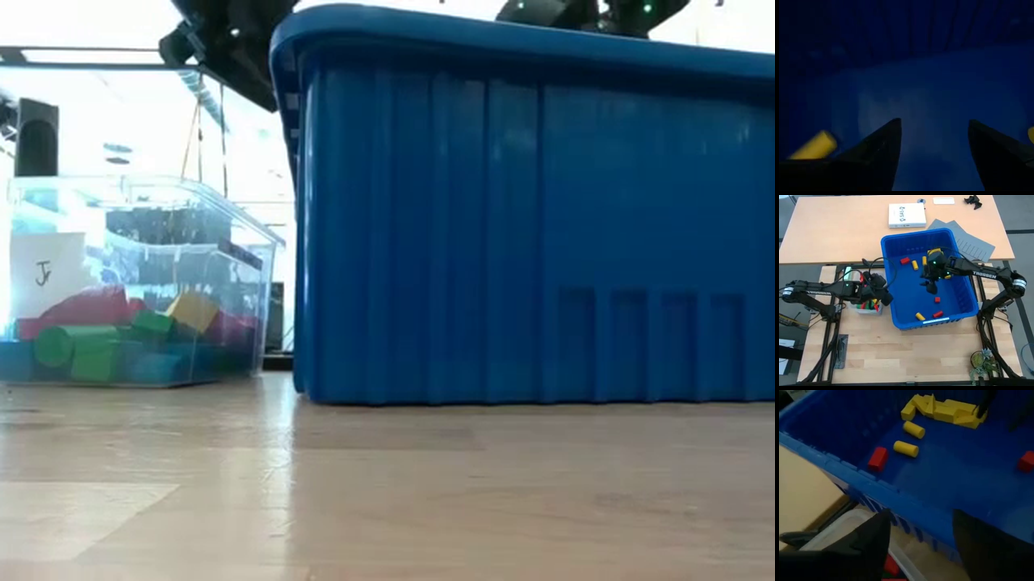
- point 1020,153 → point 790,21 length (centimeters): 25.7
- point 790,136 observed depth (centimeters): 28.2
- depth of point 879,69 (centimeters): 31.5
